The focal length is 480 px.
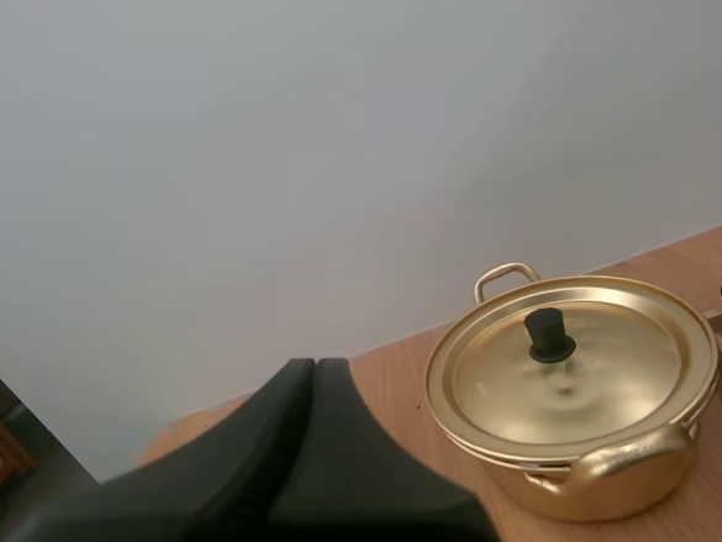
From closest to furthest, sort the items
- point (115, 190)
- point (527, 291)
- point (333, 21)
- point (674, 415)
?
1. point (674, 415)
2. point (527, 291)
3. point (333, 21)
4. point (115, 190)

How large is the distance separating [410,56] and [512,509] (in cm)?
36.0

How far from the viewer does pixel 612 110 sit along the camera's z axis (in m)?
0.431

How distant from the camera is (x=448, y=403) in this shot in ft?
0.977

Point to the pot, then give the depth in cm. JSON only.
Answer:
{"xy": [573, 393], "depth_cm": 26.1}

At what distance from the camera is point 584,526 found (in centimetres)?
26.9

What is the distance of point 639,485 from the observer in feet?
0.792

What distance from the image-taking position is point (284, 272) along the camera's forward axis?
1.639ft

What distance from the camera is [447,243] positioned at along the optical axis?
48.5 centimetres

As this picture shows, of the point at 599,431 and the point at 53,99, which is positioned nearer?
the point at 599,431

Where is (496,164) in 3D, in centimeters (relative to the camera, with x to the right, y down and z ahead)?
(12.9, -10.1, 45.2)

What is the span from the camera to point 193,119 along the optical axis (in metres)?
0.437

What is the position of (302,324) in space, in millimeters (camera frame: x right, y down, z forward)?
(-63, 57, 525)

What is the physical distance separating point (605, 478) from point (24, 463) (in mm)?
3061

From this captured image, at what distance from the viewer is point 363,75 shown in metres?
0.421

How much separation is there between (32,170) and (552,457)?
498 millimetres

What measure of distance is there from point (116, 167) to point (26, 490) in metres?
2.501

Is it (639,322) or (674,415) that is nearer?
(674,415)
